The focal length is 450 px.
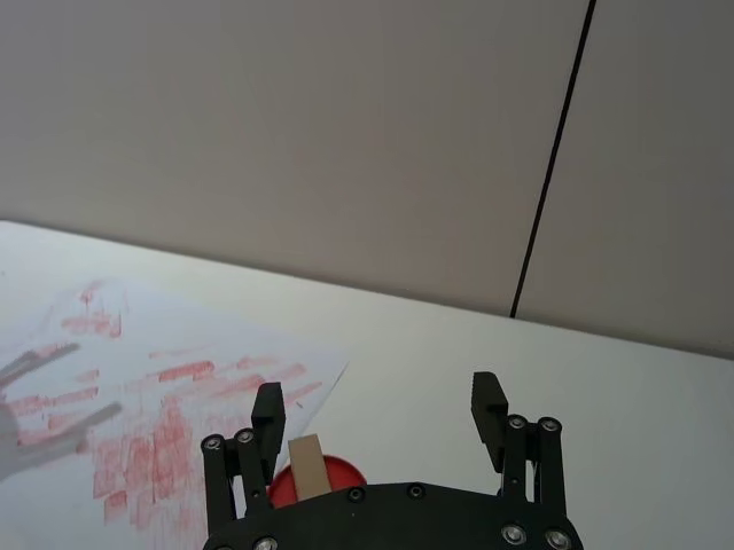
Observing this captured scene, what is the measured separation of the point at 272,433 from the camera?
15.4cm

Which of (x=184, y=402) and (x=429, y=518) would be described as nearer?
(x=429, y=518)

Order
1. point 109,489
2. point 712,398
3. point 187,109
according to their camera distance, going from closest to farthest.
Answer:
point 109,489, point 712,398, point 187,109

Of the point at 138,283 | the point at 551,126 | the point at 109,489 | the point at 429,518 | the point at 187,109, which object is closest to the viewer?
the point at 429,518

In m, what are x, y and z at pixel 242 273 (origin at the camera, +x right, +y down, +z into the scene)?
(-0.127, -0.002, 0.469)

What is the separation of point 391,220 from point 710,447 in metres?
0.291

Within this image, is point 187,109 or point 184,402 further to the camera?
point 187,109

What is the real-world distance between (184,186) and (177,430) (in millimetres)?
245

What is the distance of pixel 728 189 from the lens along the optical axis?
309mm

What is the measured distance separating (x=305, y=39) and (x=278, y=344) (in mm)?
243

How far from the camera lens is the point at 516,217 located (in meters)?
0.367

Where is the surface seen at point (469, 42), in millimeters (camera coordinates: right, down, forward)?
(71, -158, 304)

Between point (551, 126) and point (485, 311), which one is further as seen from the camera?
point (485, 311)

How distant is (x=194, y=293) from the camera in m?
0.440

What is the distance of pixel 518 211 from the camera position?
0.365m

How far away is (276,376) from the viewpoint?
357 mm

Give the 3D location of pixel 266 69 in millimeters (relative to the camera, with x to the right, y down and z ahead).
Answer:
(-78, -164, 356)

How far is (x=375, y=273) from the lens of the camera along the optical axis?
1.460 ft

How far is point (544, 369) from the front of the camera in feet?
1.204

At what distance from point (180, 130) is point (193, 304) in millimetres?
162

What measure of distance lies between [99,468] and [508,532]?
0.936 feet

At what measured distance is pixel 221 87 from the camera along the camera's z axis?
0.376 m

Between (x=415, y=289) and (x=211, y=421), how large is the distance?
219 mm
